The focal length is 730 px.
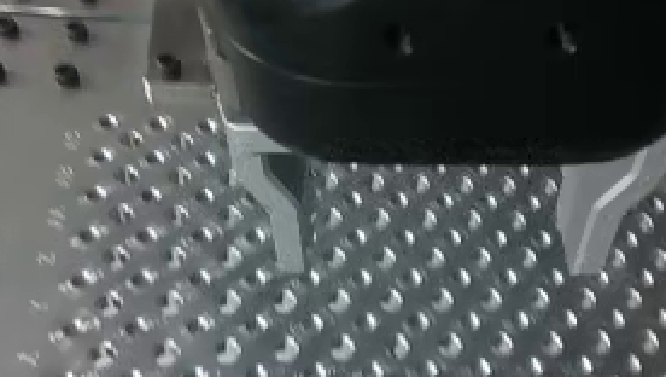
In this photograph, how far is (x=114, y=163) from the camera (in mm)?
303

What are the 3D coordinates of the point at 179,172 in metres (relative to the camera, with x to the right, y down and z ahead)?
(-0.062, -0.006, 0.305)

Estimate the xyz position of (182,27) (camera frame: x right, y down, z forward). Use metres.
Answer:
(-0.070, -0.075, 0.355)

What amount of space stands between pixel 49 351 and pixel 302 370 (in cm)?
8.3

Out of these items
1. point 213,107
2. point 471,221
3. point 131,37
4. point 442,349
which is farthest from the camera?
point 131,37

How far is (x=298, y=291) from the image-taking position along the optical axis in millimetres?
273

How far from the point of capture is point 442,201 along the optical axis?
0.31 meters

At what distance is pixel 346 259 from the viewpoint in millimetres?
285

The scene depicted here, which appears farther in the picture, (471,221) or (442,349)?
(471,221)

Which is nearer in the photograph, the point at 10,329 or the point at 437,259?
the point at 10,329

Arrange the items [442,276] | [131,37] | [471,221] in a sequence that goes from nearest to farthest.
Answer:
[442,276], [471,221], [131,37]

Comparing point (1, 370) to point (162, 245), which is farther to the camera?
point (162, 245)

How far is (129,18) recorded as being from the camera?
14.24 inches

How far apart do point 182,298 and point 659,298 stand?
7.44 inches

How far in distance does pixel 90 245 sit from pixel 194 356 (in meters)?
0.06

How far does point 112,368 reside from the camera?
24.6 centimetres

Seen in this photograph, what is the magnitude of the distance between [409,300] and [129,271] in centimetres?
10.3

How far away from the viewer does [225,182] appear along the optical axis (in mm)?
305

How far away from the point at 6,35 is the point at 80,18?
3.4 centimetres

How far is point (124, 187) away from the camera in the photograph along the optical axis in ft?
0.97

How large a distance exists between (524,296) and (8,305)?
187mm

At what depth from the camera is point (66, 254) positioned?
273 millimetres

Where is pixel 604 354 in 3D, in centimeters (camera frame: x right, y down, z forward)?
(10.3, 6.3, 27.1)
